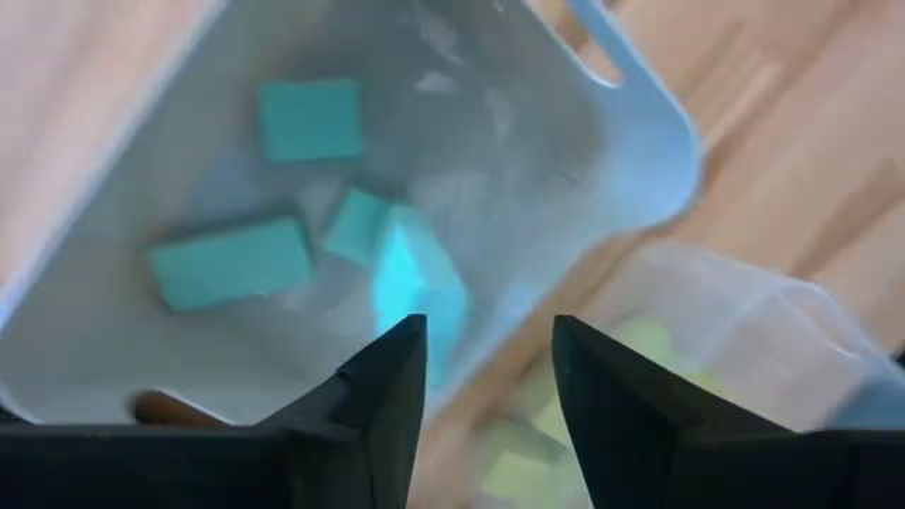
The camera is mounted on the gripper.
Which side of the teal block @ (228, 266) is the white plastic bin @ (771, 347) on in the image, left or right? right
gripper goes 0.3 m forward, fingertips past the white plastic bin @ (771, 347)? Yes
The white plastic bin @ (771, 347) remains still. In the picture, must the teal block @ (228, 266) travel down or up to get to it? down
If a person carried the teal block @ (228, 266) to the white plastic bin @ (771, 347), would they be moving it farther from the camera or closer to the camera? farther
